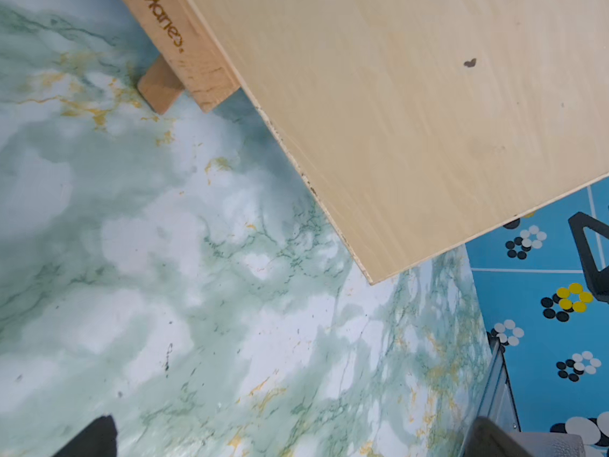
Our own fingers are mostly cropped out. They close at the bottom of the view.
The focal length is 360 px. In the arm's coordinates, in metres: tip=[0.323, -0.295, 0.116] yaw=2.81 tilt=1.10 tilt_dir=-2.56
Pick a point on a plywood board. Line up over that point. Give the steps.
Plywood board: at (462, 69)
Going straight down, the gripper lands at: (111, 407)
Error right in the picture ≈ 0.079 m
Error up in the picture ≈ 0.138 m
Picture right, in the arm's axes = (cos(yaw), sin(yaw)) = (cos(2.81), sin(2.81)) = (-0.946, 0.326)
Picture up, in the arm's axes = (-sin(yaw), cos(yaw)) = (-0.326, -0.946)
Move = error right · picture right + error up · picture up = 0.079 · (-0.946, 0.326) + 0.138 · (-0.326, -0.946) = (-0.120, -0.105) m
Target = tip + move = (0.323, -0.295) + (-0.120, -0.105) = (0.203, -0.400) m
Distance to move = √((-0.120)² + (-0.105)²) = 0.159 m
Lined up already (within 0.02 m)? 0.159 ≥ 0.02, so no
